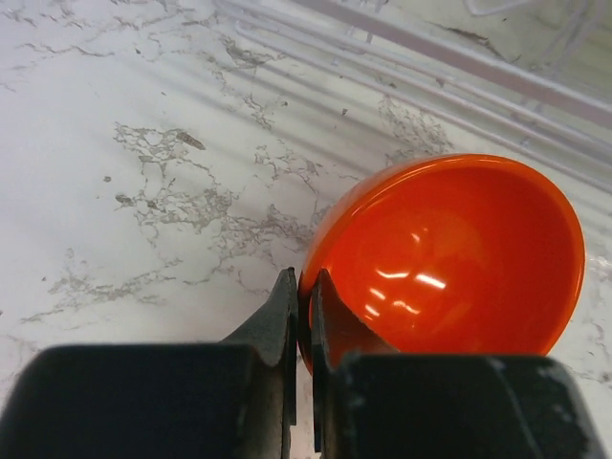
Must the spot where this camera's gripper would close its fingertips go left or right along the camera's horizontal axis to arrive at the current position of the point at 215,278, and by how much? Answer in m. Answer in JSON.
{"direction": "left", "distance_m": 0.059}

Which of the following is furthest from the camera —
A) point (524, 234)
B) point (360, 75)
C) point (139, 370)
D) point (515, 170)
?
point (360, 75)

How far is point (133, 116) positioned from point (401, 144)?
0.172 m

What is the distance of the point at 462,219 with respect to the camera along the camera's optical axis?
160 millimetres

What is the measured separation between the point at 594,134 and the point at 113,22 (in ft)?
1.007

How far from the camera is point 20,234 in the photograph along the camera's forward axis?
248 millimetres

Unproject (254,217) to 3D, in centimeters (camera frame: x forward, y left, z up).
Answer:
(23.5, 3.5, 0.8)

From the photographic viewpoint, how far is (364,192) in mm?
122

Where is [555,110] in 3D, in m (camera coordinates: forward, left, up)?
(0.219, -0.144, 0.071)

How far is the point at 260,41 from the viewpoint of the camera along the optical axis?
23.4cm

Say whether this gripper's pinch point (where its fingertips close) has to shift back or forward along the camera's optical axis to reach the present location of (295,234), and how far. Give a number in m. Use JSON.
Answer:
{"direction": "forward", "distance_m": 0.083}

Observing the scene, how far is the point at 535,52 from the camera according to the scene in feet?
0.721

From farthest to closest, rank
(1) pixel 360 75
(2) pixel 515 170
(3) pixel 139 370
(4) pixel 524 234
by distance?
(1) pixel 360 75, (4) pixel 524 234, (2) pixel 515 170, (3) pixel 139 370

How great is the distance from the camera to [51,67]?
24.6 cm

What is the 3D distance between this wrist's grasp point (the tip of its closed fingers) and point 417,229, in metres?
0.055

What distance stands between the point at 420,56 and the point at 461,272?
136mm

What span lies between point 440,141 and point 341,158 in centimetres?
6.0

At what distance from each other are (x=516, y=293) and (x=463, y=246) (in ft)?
0.097

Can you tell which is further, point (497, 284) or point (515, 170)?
point (497, 284)

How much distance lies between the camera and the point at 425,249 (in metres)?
0.170

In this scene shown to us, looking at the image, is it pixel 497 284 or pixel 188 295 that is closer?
pixel 497 284

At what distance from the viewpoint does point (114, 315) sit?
24.3 centimetres

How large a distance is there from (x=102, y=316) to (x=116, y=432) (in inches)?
9.75

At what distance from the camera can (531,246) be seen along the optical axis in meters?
0.151

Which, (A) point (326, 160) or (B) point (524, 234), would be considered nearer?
(B) point (524, 234)

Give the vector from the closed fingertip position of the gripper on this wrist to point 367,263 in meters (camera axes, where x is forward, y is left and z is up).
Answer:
(0.019, -0.027, 0.004)

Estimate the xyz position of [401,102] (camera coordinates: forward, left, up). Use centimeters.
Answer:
(22.7, -5.4, 7.8)
